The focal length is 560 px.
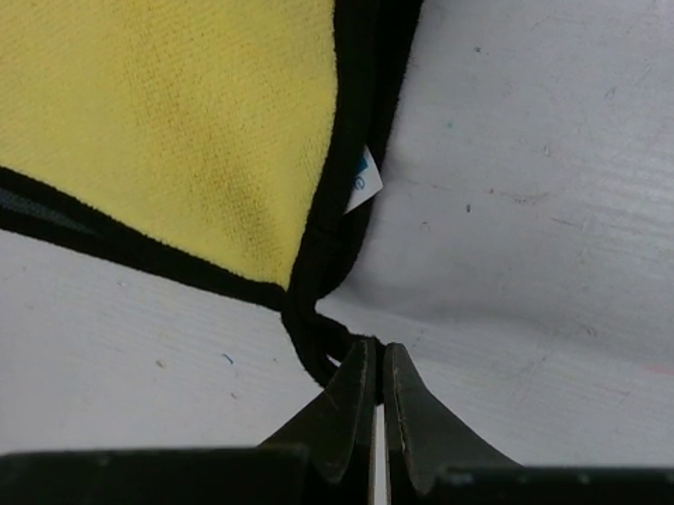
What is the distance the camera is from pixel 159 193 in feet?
0.61

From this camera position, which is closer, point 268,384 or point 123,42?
point 123,42

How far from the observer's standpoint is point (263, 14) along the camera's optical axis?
0.504 feet

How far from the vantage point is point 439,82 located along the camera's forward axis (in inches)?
5.76

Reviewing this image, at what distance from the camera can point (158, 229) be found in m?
0.19

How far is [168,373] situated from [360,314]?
0.09 m

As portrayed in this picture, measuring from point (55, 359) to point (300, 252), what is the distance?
0.13m

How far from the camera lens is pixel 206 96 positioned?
0.554ft

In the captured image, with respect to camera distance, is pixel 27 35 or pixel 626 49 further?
pixel 27 35

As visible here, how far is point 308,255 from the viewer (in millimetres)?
182

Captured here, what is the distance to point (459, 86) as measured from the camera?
145 millimetres

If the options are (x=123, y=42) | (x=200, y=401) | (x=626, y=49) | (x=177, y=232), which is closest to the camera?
(x=626, y=49)

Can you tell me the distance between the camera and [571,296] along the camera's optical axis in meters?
0.16

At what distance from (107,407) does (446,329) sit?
156 millimetres

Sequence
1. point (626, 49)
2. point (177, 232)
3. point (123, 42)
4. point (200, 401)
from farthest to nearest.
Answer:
point (200, 401) → point (177, 232) → point (123, 42) → point (626, 49)

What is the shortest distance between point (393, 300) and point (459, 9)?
8.7 centimetres

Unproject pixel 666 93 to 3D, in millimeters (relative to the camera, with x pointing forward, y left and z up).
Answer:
(131, -80, 39)

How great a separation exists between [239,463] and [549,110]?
0.436ft

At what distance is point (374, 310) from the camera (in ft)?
0.60

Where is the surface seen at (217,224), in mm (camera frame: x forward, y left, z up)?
(186, 39, 9)

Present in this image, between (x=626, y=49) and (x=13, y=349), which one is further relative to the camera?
(x=13, y=349)

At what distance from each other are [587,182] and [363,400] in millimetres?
89

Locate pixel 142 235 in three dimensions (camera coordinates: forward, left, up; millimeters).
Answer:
(197, 66, 5)
